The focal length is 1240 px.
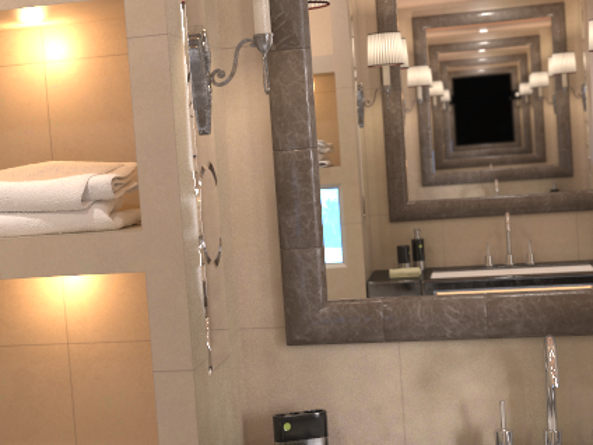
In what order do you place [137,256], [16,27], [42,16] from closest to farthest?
[137,256] < [42,16] < [16,27]

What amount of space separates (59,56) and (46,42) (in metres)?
0.04

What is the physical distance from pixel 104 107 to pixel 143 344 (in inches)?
21.2

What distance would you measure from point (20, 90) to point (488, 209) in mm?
1067

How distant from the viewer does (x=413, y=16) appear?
273 centimetres

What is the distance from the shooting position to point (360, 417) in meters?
2.83

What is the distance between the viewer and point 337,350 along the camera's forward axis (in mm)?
2828

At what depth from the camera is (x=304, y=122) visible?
2.76m

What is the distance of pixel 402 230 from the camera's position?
2768 mm

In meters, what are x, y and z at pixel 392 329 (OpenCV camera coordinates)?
(0.21, 0.24, 2.77)

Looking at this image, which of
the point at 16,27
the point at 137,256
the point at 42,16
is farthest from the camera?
the point at 16,27

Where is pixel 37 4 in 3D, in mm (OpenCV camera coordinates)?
(-497, -419, 2351)

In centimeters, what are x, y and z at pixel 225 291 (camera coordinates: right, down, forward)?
(-15, 15, 271)

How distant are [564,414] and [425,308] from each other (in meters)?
0.37

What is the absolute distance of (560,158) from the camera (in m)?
2.71

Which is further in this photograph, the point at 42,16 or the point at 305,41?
the point at 305,41

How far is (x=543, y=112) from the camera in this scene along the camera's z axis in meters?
2.71

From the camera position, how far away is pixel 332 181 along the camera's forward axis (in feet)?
9.12

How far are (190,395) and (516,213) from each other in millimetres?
837

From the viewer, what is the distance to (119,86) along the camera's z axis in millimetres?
2726

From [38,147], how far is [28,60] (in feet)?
0.64

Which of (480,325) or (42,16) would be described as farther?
(480,325)
